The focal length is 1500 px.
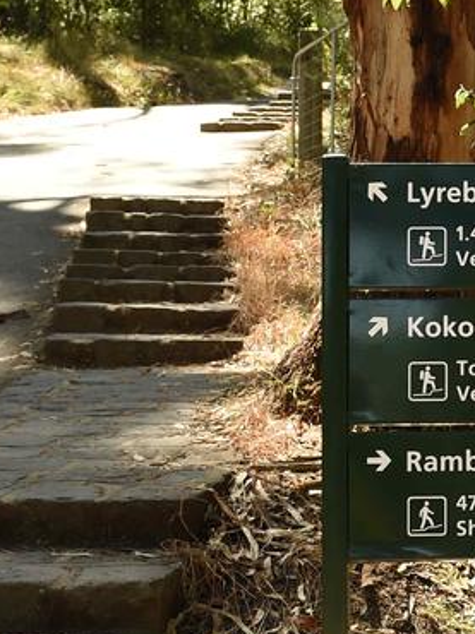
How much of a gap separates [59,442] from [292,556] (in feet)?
4.22

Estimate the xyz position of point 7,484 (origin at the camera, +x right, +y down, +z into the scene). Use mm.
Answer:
(-787, 572, 5204)

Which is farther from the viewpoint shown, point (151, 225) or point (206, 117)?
point (206, 117)

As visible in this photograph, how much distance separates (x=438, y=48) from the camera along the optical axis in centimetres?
542

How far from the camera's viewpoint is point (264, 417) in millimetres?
6013

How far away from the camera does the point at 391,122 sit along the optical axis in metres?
5.62

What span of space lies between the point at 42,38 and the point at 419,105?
1898cm

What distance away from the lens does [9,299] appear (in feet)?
28.7

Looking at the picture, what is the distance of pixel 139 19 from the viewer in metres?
29.4

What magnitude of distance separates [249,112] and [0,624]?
13.5m

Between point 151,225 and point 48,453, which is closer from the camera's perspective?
point 48,453

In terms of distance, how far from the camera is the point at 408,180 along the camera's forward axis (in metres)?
3.96

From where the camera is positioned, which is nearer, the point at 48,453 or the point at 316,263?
the point at 48,453

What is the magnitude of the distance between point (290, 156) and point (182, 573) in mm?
8193

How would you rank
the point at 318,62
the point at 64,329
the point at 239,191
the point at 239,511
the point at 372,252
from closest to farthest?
1. the point at 372,252
2. the point at 239,511
3. the point at 64,329
4. the point at 239,191
5. the point at 318,62

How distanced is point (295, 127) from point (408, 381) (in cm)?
808

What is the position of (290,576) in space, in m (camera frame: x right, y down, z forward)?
(0.17, 0.83, 4.82)

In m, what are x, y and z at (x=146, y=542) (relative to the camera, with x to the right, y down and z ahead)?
(-0.29, 0.73, 4.92)

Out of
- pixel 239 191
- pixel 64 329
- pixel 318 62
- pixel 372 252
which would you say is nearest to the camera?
pixel 372 252

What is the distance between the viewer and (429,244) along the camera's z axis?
3968 millimetres

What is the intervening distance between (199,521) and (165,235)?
3.91m

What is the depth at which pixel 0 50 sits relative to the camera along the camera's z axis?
21.5 meters

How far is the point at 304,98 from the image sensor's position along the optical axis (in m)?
11.7
